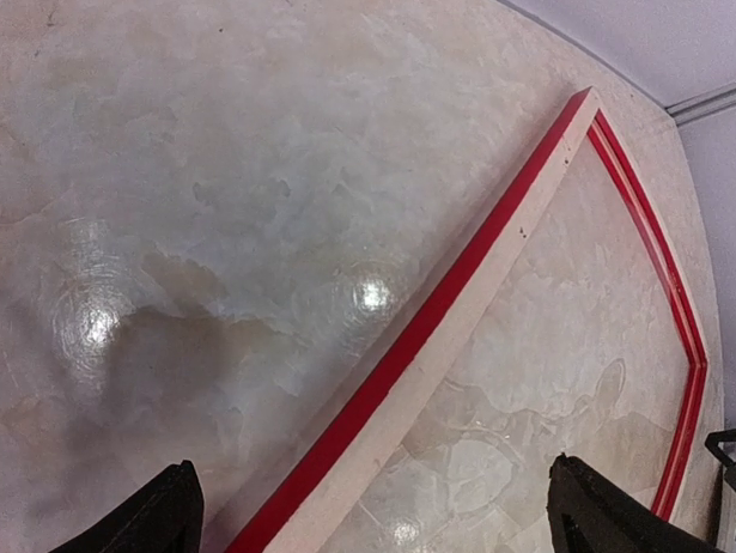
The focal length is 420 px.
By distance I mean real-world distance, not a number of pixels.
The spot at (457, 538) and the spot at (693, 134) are 0.72 meters apart.
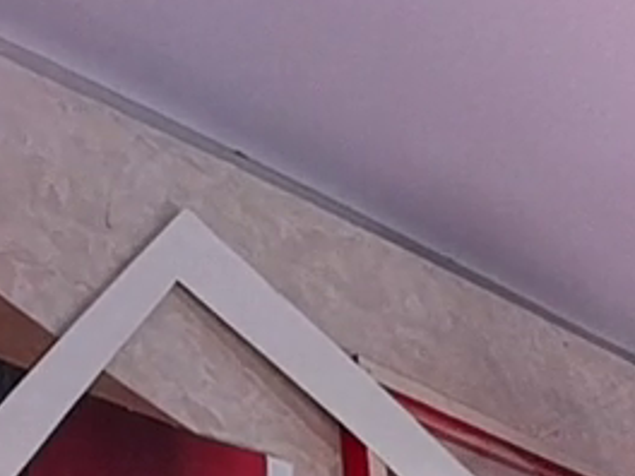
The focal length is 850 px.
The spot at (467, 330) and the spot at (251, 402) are 0.28 meters apart.
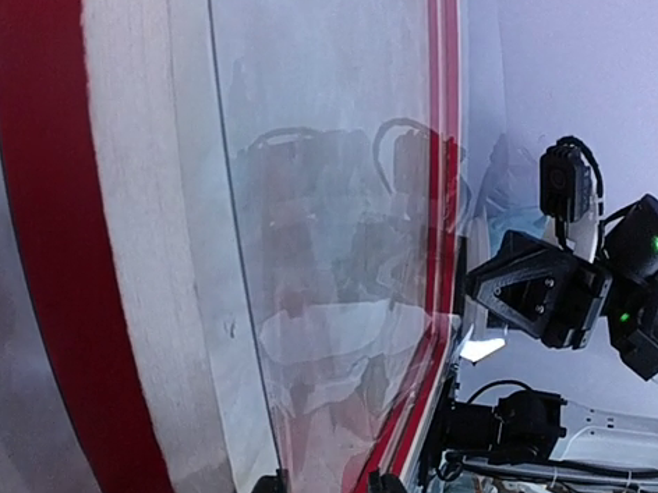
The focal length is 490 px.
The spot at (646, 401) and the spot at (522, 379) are 0.23 meters apart.
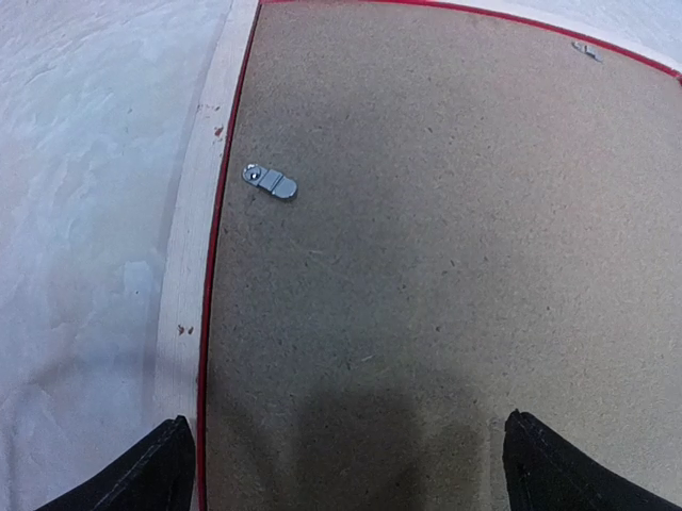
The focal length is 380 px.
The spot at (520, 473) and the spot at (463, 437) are 0.03 meters apart.
